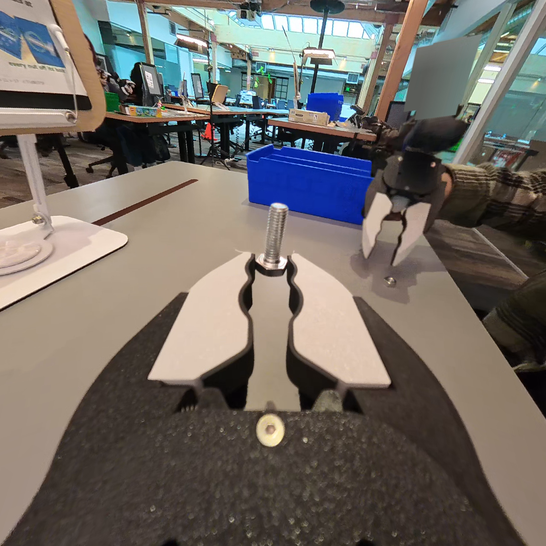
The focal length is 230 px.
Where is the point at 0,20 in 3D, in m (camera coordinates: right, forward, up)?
(-0.256, 0.215, 0.237)

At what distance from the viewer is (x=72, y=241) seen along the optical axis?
33.0 cm

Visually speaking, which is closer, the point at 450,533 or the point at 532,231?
the point at 450,533

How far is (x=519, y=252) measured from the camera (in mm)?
2332

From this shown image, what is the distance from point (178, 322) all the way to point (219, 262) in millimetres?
262

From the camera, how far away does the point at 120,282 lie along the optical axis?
28.0 centimetres

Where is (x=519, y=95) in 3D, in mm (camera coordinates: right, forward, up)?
(3084, 2870, 2225)

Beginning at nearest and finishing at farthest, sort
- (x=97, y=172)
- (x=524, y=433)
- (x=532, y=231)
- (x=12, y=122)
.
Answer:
(x=524, y=433)
(x=12, y=122)
(x=532, y=231)
(x=97, y=172)

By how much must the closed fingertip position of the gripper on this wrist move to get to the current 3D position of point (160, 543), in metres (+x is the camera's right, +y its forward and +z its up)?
(-0.017, -0.108, -0.052)

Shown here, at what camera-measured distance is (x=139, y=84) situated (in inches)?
112.37

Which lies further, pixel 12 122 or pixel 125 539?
pixel 12 122

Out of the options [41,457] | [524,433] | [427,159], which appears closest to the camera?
[41,457]

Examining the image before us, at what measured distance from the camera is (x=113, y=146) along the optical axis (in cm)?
208.7

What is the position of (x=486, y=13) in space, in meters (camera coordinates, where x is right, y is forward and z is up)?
(3.121, 3.341, 3.789)

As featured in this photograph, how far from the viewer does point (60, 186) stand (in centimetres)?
231.0

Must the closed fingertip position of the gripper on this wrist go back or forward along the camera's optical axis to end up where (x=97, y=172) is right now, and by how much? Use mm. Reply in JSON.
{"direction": "forward", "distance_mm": 2598}

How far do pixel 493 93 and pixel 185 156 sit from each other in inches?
158.47

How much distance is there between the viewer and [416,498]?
4.1 centimetres

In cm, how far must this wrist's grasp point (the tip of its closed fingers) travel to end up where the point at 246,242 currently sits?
25.7

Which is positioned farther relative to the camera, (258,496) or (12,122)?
(12,122)

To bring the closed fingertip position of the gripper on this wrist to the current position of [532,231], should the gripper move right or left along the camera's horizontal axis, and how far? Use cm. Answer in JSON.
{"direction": "right", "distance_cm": 42.2}

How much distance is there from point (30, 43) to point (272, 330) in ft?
1.273

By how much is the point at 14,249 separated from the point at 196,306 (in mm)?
361

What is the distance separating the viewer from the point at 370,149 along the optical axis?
1.660 meters

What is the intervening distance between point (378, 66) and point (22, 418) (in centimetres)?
709.5

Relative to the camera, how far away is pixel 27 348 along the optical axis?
0.200 metres

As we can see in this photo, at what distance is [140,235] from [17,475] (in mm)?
303
